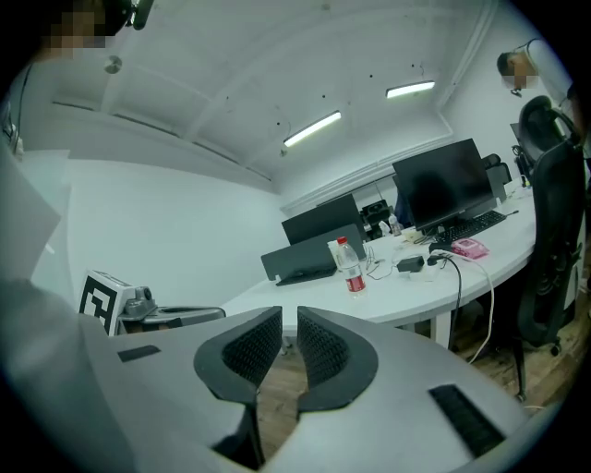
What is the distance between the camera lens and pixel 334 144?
3.128m

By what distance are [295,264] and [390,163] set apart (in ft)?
10.880

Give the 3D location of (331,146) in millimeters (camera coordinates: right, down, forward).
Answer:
(972, -2378, 3171)

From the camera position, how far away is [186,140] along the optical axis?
1793 mm

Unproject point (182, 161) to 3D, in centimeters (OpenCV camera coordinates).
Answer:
(-179.1, -124.1, 172.6)

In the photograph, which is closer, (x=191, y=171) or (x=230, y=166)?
(x=191, y=171)

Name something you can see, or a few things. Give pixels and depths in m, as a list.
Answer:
- bottle (351, 269): 0.437 m

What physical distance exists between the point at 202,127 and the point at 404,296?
3.374m

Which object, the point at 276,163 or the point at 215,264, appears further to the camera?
the point at 276,163

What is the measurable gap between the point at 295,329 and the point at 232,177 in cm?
292.7

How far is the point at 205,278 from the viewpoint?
5.069ft

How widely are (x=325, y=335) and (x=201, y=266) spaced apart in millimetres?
1914

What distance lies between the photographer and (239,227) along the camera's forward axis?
231.3 cm

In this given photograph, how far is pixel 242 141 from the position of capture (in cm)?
257.3

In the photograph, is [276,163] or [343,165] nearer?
[343,165]

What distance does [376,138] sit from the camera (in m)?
2.664

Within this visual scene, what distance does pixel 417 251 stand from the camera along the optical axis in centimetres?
58.3

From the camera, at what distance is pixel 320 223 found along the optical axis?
1059mm
